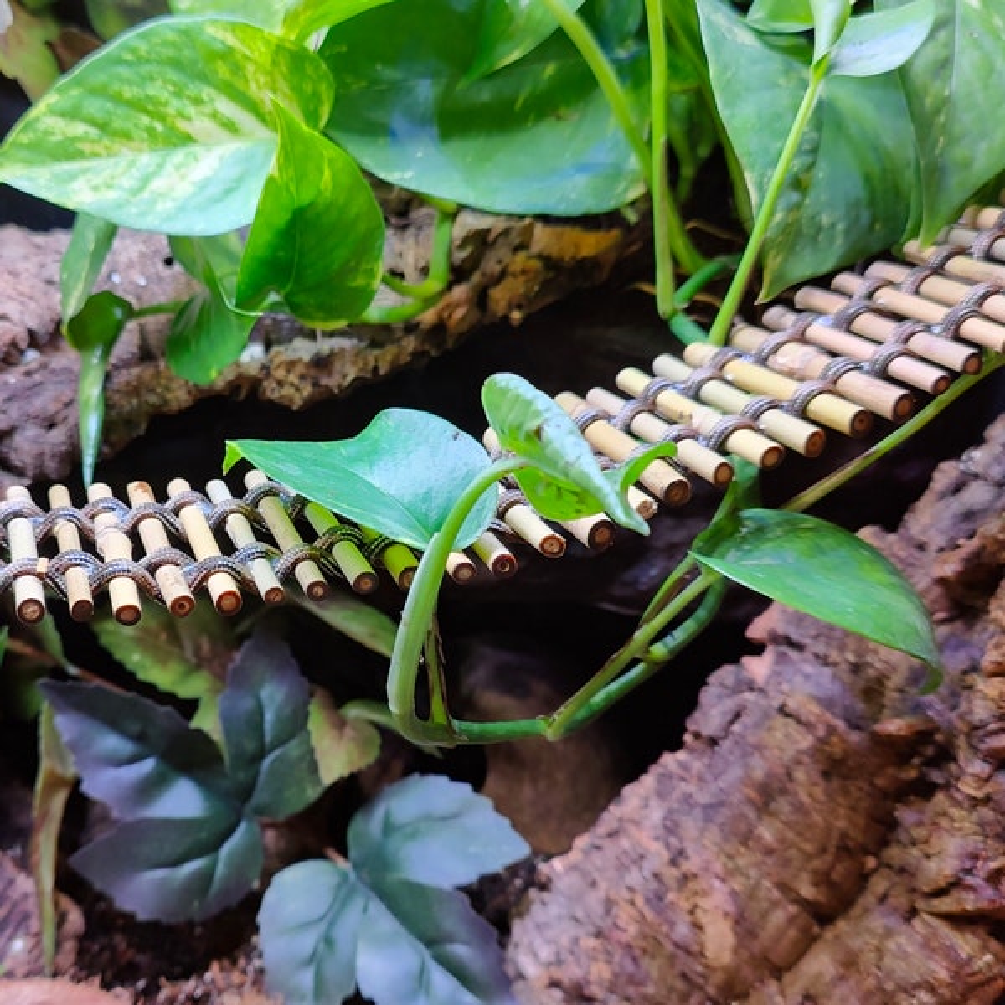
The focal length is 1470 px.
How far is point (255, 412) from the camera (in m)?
0.425
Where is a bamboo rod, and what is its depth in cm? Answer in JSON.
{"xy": [818, 362], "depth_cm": 33.3}
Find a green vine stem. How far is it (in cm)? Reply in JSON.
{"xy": [769, 208], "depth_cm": 34.0}
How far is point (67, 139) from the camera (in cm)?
30.5
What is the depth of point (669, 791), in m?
0.363
